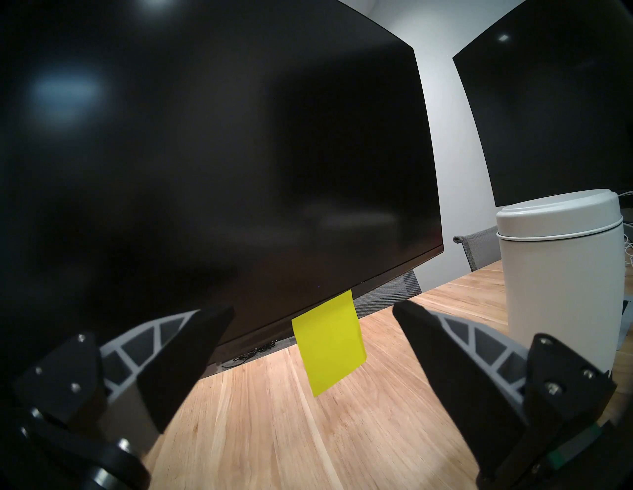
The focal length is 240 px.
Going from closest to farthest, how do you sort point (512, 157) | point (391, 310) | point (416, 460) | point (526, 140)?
point (416, 460), point (391, 310), point (526, 140), point (512, 157)

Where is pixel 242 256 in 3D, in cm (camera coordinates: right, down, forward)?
(-5.3, 1.0, 17.5)

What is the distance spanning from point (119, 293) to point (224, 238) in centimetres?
7.3

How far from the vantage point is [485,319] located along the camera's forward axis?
1.723 feet

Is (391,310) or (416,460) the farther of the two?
(391,310)

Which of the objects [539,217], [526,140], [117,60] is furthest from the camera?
[526,140]

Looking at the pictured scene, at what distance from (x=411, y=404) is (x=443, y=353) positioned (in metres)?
0.36

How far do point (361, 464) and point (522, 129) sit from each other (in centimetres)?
148.6

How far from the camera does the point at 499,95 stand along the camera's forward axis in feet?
3.44

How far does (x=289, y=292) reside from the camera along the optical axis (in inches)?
7.95

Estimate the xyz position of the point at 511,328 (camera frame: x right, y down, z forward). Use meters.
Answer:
(0.271, 0.117, 0.291)

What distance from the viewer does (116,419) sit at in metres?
0.05

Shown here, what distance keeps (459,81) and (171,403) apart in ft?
6.45

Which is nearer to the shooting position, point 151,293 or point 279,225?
point 151,293

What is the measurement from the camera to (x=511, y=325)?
11.25 inches

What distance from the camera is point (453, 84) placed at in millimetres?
1406

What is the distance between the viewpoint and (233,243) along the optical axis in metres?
0.17

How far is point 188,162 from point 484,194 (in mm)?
1761

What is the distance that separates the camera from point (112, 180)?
123 mm

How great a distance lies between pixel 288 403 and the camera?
1.355ft

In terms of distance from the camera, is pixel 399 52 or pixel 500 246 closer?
pixel 500 246

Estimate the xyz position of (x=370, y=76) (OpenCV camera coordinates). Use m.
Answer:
(0.068, -0.205, 0.273)

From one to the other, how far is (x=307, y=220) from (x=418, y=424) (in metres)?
0.32
